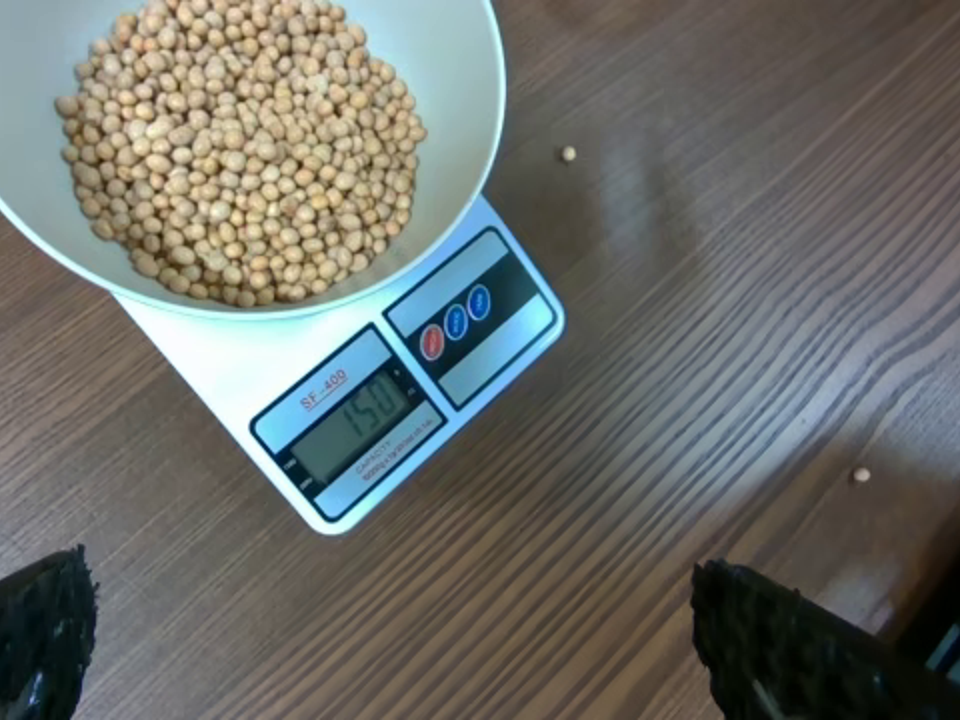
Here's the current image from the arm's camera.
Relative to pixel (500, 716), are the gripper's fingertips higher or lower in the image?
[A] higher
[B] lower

A

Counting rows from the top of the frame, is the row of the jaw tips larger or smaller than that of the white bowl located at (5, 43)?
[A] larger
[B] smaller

A

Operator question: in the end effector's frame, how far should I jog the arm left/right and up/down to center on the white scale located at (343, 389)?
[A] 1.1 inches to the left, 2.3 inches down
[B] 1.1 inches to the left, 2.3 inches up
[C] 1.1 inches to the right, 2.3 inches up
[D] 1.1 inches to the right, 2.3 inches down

A

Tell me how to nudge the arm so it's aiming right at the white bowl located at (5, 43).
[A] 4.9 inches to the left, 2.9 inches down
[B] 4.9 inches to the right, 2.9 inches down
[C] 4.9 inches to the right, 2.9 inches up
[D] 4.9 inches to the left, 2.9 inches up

D

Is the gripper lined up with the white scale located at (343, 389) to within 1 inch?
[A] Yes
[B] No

B

